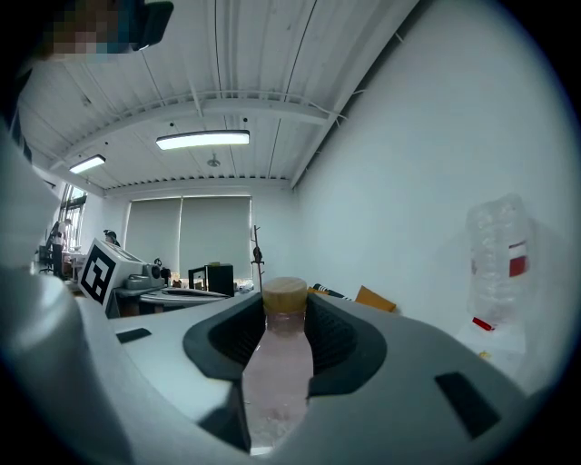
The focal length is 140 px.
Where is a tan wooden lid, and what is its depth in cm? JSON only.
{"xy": [283, 291], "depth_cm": 8.8}
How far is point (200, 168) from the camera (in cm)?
236.0
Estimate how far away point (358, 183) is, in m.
1.242
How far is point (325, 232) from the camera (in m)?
1.898
